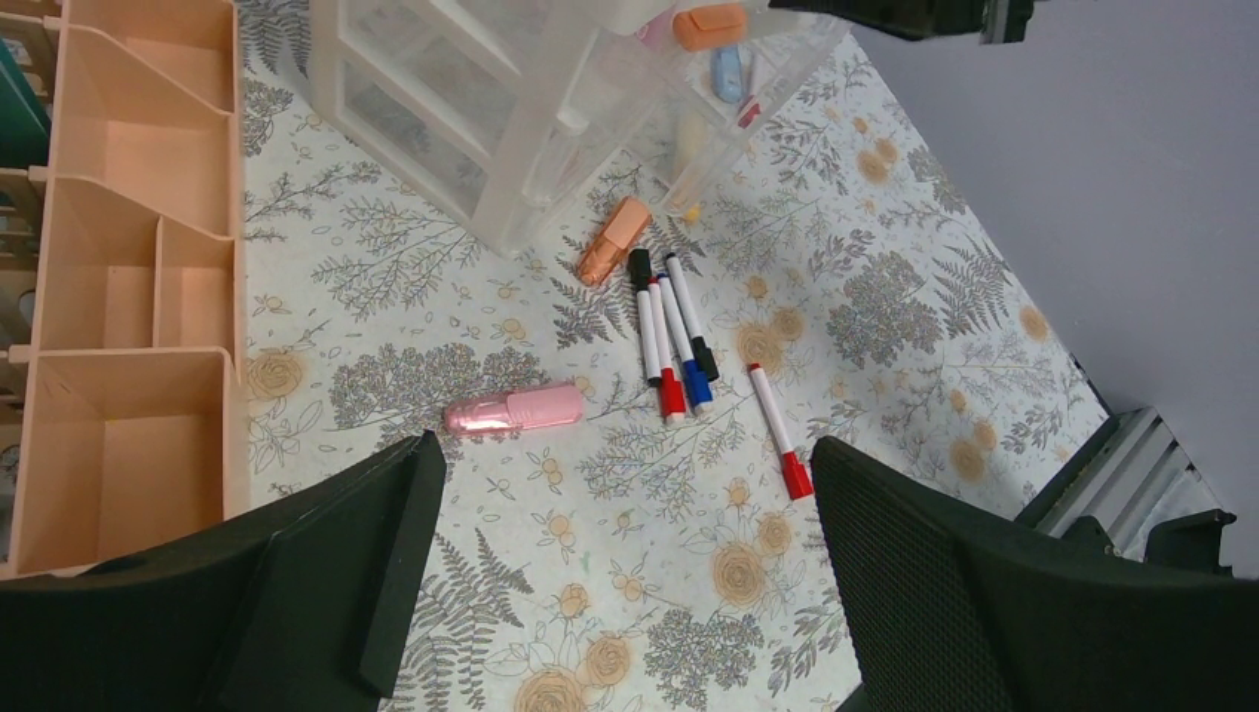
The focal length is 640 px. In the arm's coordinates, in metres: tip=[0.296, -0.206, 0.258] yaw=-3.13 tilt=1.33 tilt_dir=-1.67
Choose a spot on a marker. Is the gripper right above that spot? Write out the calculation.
Marker: at (793, 470)
Going straight down, the gripper lands at: (449, 564)
Error right in the image ≈ 0.234 m
Error up in the image ≈ 0.076 m
Image right, in the arm's axes = (cos(yaw), sin(yaw)) = (cos(-3.13), sin(-3.13)) = (-1.000, -0.012)
Image up, in the arm's axes = (-sin(yaw), cos(yaw)) = (0.012, -1.000)
Move = error right × image right + error up × image up = 0.234 × (-1.000, -0.012) + 0.076 × (0.012, -1.000) = (-0.233, -0.079) m
Target = tip + move = (0.296, -0.206) + (-0.233, -0.079) = (0.063, -0.285) m
Distance to move = √((-0.233)² + (-0.079)²) = 0.246 m
Lined up (within 0.02 m)? 0.246 ≥ 0.02, so no
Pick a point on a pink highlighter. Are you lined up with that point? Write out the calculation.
Pink highlighter: at (548, 407)
Going straight down, the gripper lands at: (449, 564)
Error right in the image ≈ 0.047 m
Error up in the image ≈ 0.095 m
Image right, in the arm's axes = (cos(yaw), sin(yaw)) = (cos(-3.13), sin(-3.13)) = (-1.000, -0.012)
Image up, in the arm's axes = (-sin(yaw), cos(yaw)) = (0.012, -1.000)
Move = error right × image right + error up × image up = 0.047 × (-1.000, -0.012) + 0.095 × (0.012, -1.000) = (-0.046, -0.096) m
Target = tip + move = (0.296, -0.206) + (-0.046, -0.096) = (0.250, -0.302) m
Distance to move = √((-0.046)² + (-0.096)²) = 0.106 m
Lined up (within 0.02 m)? 0.106 ≥ 0.02, so no
